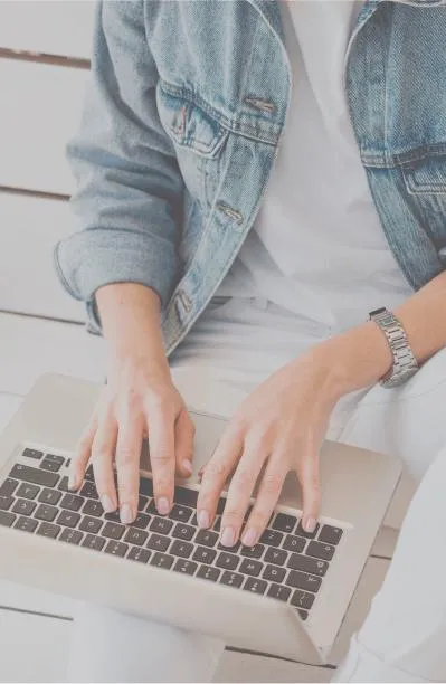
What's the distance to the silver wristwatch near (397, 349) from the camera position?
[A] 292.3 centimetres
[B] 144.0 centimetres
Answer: B
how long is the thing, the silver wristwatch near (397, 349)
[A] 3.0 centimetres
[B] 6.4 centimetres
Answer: B
